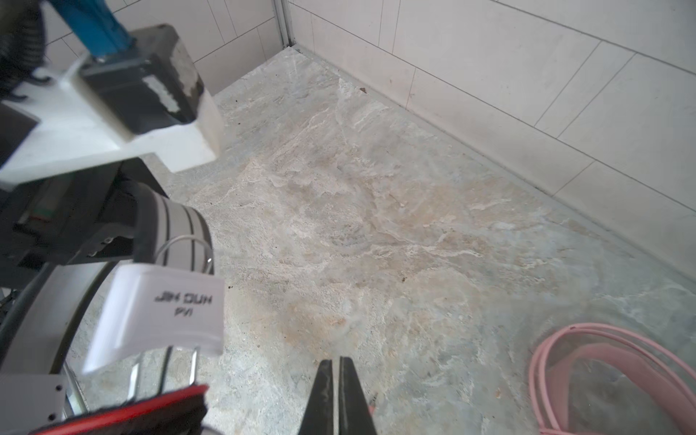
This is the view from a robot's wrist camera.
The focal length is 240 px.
| the spot at pixel (x=552, y=199) depth estimate | 43.1 cm |
| the spot at pixel (x=500, y=131) depth (from camera) | 44.8 cm |
| farther object (the spot at pixel (x=154, y=58) | the spot at pixel (x=330, y=295)) | the spot at pixel (x=330, y=295) |
| d(the spot at pixel (x=564, y=343), the spot at pixel (x=330, y=295)) | 32.4 cm |
| the spot at pixel (x=564, y=343) depth value | 32.7 cm |
| the spot at pixel (x=592, y=308) z-depth | 35.5 cm |
| camera-to-spot at pixel (x=562, y=67) distance | 33.8 cm |
